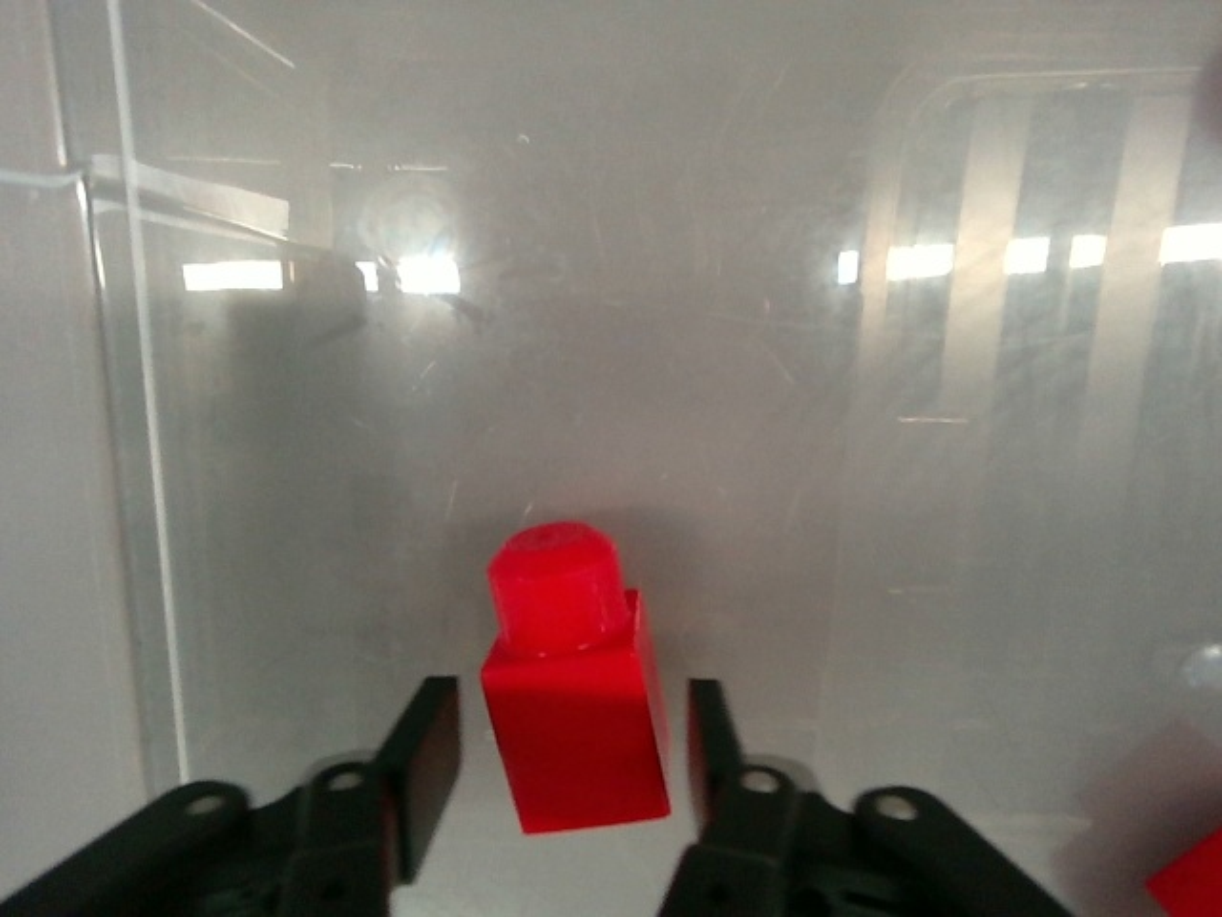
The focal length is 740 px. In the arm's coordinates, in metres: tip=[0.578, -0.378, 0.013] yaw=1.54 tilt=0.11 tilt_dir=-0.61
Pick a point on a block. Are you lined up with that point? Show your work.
Block: at (566, 698)
Where the gripper would land: (570, 746)
Gap right in the image ≈ 0.003 m
Gap up in the image ≈ 0.024 m
Image right, in the arm's axes = (cos(yaw), sin(yaw)) = (cos(1.54), sin(1.54)) = (0.031, 1.000)
Image up, in the arm's axes = (-sin(yaw), cos(yaw)) = (-1.000, 0.031)
Move = gap right * image right + gap up * image up = 0.003 * (0.031, 1.000) + 0.024 * (-1.000, 0.031) = (-0.024, 0.004) m
Target = tip + move = (0.578, -0.378) + (-0.024, 0.004) = (0.554, -0.374) m
Distance to move = sqrt((-0.024)^2 + 0.004^2) = 0.024 m
Lined up (within 0.02 m)? 0.024 >= 0.02, so no
